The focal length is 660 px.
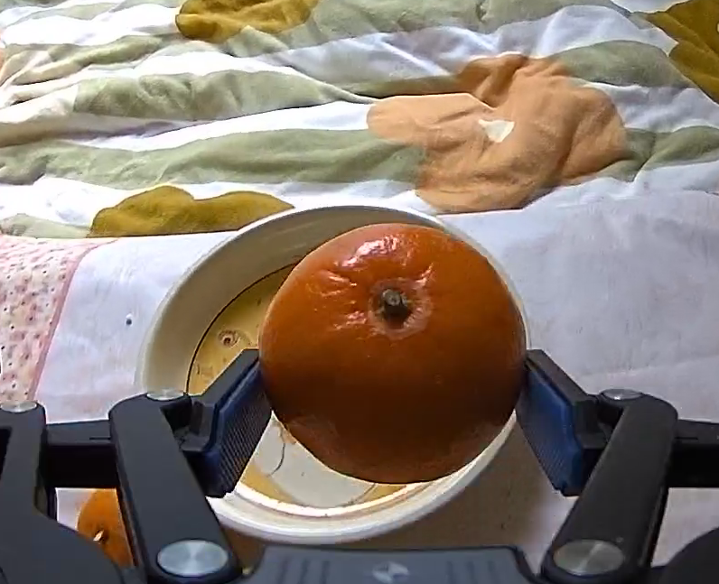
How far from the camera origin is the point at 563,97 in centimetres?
69.8

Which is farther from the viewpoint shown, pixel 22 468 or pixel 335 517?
pixel 335 517

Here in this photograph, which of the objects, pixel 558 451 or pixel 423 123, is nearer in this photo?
pixel 558 451

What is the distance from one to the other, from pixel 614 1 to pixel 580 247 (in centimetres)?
65.6

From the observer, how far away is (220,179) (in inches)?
29.02

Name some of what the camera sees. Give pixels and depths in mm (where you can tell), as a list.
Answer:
- cloth [649,300]: 354 mm
- smaller orange [104,530]

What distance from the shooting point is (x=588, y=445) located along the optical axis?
0.094m

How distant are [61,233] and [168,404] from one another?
71.9cm

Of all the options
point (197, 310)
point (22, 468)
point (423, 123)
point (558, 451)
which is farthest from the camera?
point (423, 123)

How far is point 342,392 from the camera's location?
116mm

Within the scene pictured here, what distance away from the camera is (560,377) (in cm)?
11.4

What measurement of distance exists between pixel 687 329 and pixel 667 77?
488mm

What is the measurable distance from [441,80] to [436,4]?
0.392ft

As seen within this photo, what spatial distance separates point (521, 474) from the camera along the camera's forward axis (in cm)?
30.9

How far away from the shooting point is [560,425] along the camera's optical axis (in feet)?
0.335

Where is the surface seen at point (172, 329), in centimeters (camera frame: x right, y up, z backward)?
(-10.2, -2.2, -36.0)

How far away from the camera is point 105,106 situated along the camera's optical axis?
2.754 feet

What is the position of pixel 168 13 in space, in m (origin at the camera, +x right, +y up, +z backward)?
(-0.302, 0.426, -0.955)
